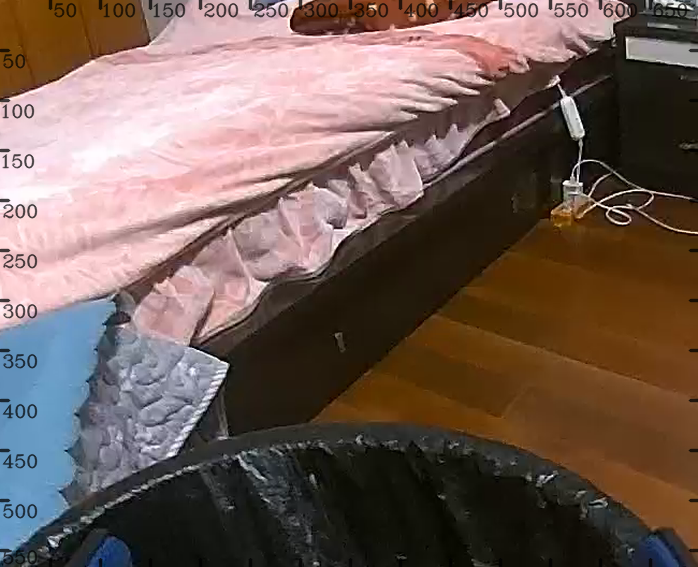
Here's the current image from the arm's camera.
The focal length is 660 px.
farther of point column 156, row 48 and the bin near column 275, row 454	point column 156, row 48
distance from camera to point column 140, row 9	11.3 ft
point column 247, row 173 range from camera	3.1 ft
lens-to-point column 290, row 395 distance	3.5 ft
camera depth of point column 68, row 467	1.3 ft
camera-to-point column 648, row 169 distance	5.4 ft
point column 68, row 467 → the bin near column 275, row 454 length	0.5 ft
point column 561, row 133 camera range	5.0 ft
